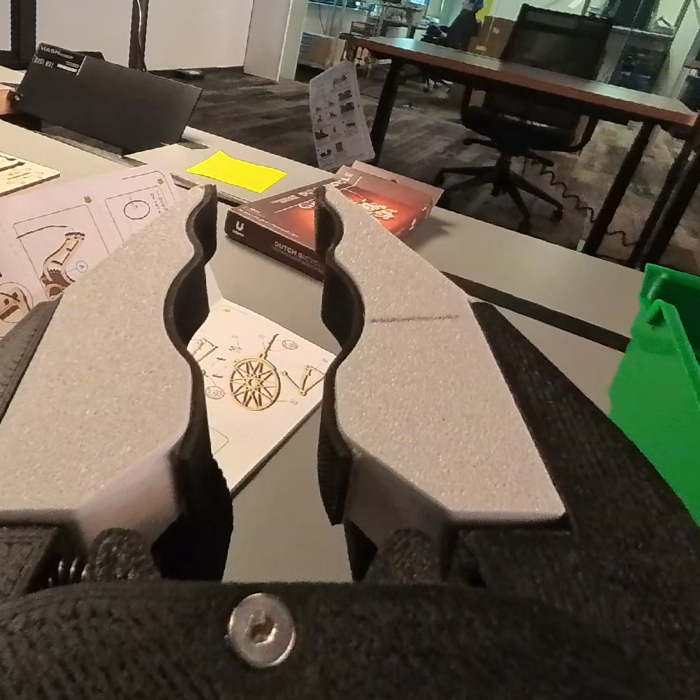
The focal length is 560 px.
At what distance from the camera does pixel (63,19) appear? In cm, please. 293.2
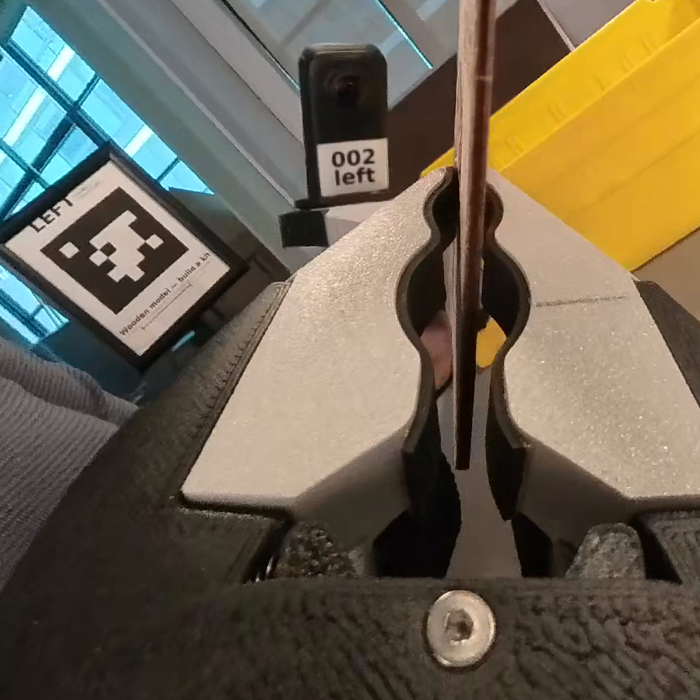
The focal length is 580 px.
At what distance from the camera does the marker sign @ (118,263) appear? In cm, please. 103.8
